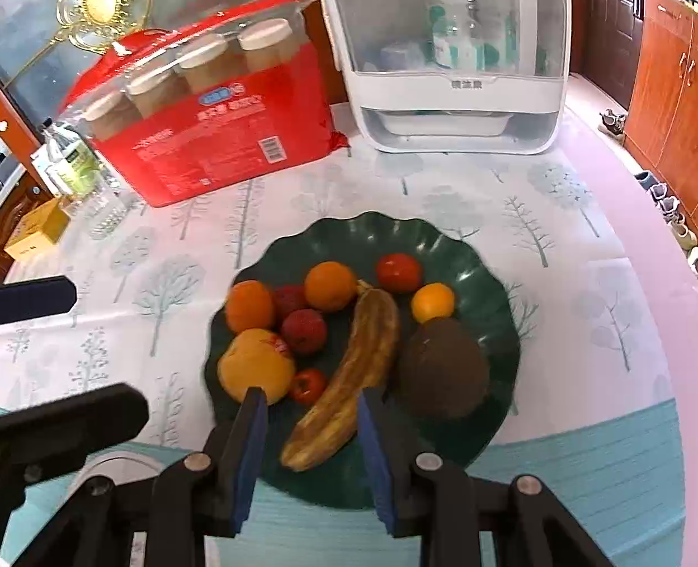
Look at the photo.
> Would pixel <387, 220> be more than 6.4 in from the camera in this shot?
Yes.
> distance camera pixel <524, 140>
Tell me briefly.
Roughly 14.0 in.
> How much farther than pixel <414, 351> is pixel <380, 138> from the camera? Tell me briefly.
Around 7.0 in, I think.
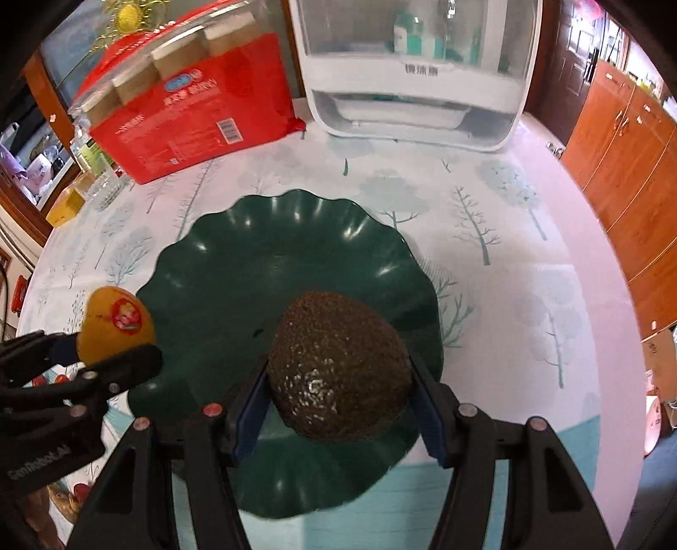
> Would pixel <524, 229> be more than 3.3 in from the camera in this shot?
Yes.
> distance camera pixel <404, 438>
Tell me briefly.
Roughly 4.7 in.
> How much farther than pixel <418, 74> is pixel <488, 177> from the camera? Tell me briefly.
Around 2.5 in, I think.
